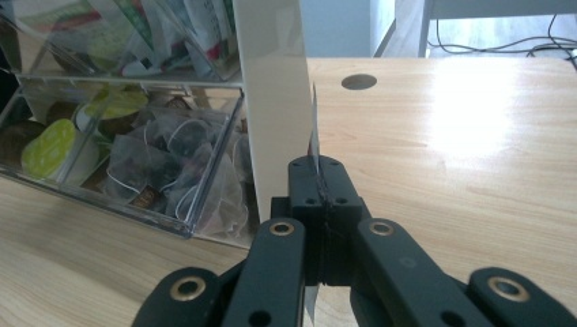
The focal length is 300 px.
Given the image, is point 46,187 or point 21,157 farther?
point 21,157

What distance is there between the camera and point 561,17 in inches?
76.44

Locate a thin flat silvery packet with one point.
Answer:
(313, 128)

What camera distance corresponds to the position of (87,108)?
268 mm

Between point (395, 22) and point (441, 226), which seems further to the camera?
point (395, 22)

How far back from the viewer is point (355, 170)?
0.29 meters

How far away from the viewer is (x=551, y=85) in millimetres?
337

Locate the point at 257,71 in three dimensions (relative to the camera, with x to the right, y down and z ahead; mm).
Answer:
(-18, -55, 179)

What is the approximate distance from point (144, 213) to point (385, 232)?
0.523 ft

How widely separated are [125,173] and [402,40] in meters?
2.31

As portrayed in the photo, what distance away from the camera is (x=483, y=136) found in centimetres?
29.1

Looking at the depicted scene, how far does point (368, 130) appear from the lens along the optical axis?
0.33 m

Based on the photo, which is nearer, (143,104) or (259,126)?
(259,126)

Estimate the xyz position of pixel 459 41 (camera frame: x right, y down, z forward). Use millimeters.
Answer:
(1150, -816, 1972)

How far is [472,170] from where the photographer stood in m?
0.26

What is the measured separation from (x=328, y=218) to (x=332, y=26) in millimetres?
1917

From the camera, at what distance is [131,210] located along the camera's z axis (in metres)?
0.19

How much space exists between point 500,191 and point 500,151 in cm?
5.2
